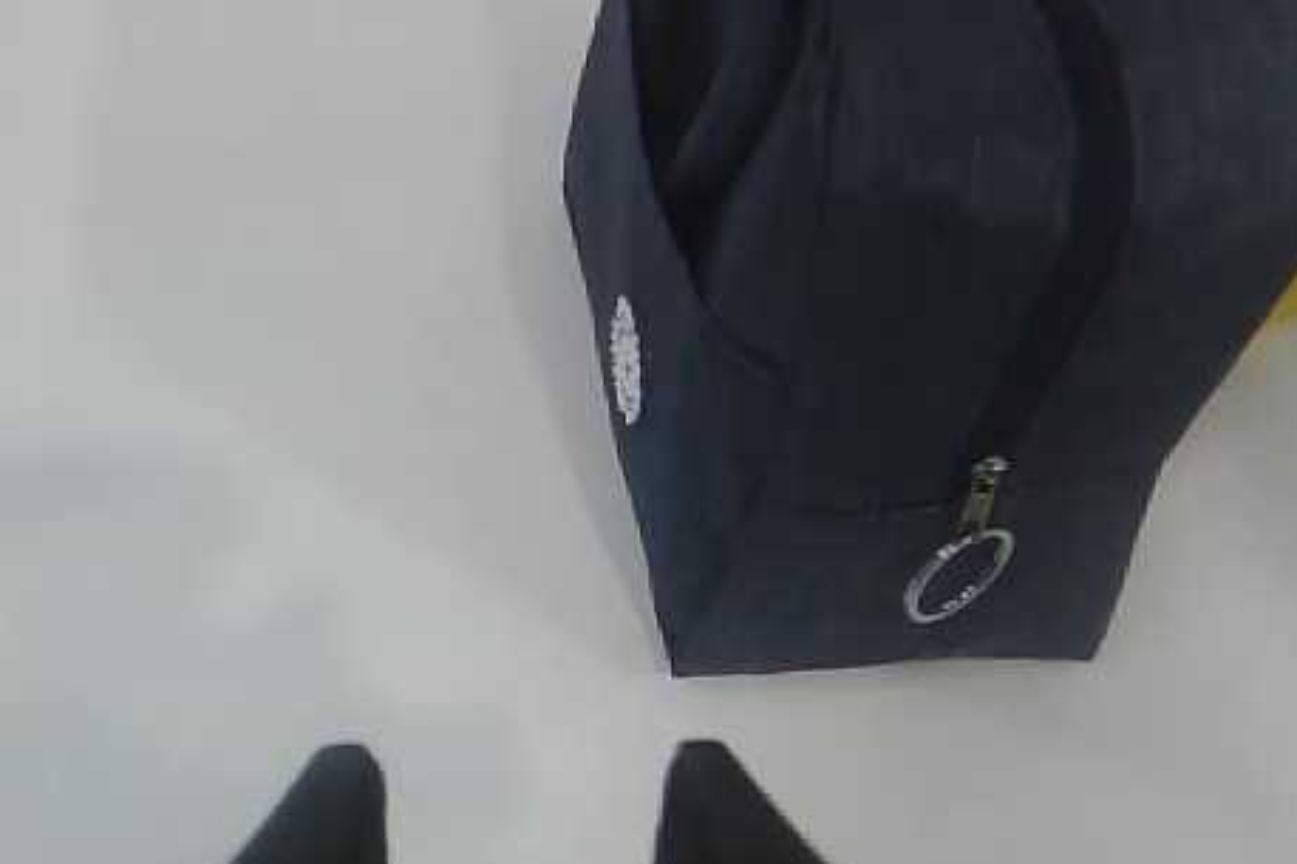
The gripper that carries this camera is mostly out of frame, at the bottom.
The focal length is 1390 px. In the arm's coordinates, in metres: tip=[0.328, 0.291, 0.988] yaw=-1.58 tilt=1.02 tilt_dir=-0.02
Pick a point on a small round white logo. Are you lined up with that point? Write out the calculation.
Small round white logo: pixel (624, 361)
Spot straight below the gripper: below the picture
Offset right in the picture ≈ 0.034 m
Offset up in the picture ≈ 0.206 m
Picture right, in the arm's axes = (cos(yaw), sin(yaw)) = (cos(-1.58), sin(-1.58)) = (-0.009, -1.000)
Picture up, in the arm's axes = (-sin(yaw), cos(yaw)) = (1.000, -0.009)
Move = offset right × picture right + offset up × picture up = 0.034 × (-0.009, -1.000) + 0.206 × (1.000, -0.009) = (0.206, -0.036) m
Target = tip + move = (0.328, 0.291) + (0.206, -0.036) = (0.534, 0.255) m
Length of the move = √(0.206² + (-0.036)²) = 0.209 m
Lined up (within 0.02 m)? 0.209 ≥ 0.02, so no
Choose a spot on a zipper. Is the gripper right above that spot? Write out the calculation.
Zipper: pixel (1091, 230)
Spot straight below the gripper: below the picture
Offset right in the picture ≈ 0.114 m
Offset up in the picture ≈ 0.156 m
Picture right, in the arm's axes = (cos(yaw), sin(yaw)) = (cos(-1.58), sin(-1.58)) = (-0.009, -1.000)
Picture up, in the arm's axes = (-sin(yaw), cos(yaw)) = (1.000, -0.009)
Move = offset right × picture right + offset up × picture up = 0.114 × (-0.009, -1.000) + 0.156 × (1.000, -0.009) = (0.155, -0.115) m
Target = tip + move = (0.328, 0.291) + (0.155, -0.115) = (0.483, 0.176) m
Length of the move = √(0.155² + (-0.115)²) = 0.193 m
Lined up (within 0.02 m)? 0.193 ≥ 0.02, so no
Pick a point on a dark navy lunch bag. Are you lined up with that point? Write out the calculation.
Dark navy lunch bag: pixel (924, 213)
Spot straight below the gripper: below the picture
Offset right in the picture ≈ 0.080 m
Offset up in the picture ≈ 0.155 m
Picture right, in the arm's axes = (cos(yaw), sin(yaw)) = (cos(-1.58), sin(-1.58)) = (-0.009, -1.000)
Picture up, in the arm's axes = (-sin(yaw), cos(yaw)) = (1.000, -0.009)
Move = offset right × picture right + offset up × picture up = 0.080 × (-0.009, -1.000) + 0.155 × (1.000, -0.009) = (0.154, -0.081) m
Target = tip + move = (0.328, 0.291) + (0.154, -0.081) = (0.482, 0.210) m
Length of the move = √(0.154² + (-0.081)²) = 0.174 m
Lined up (within 0.02 m)? 0.174 ≥ 0.02, so no
